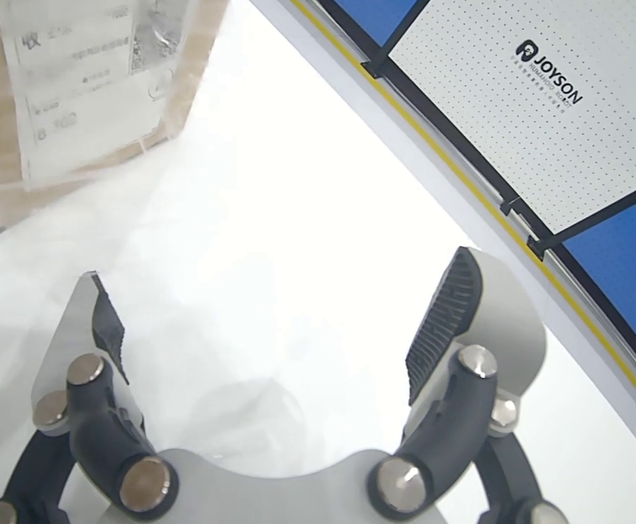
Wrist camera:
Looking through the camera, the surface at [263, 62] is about 27.6 cm away.
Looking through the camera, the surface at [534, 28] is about 127.3 cm away.
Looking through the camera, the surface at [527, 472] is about 7.9 cm away.
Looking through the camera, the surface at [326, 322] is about 19.2 cm away.
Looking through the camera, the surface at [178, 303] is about 15.4 cm away.
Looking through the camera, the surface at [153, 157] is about 17.8 cm away.
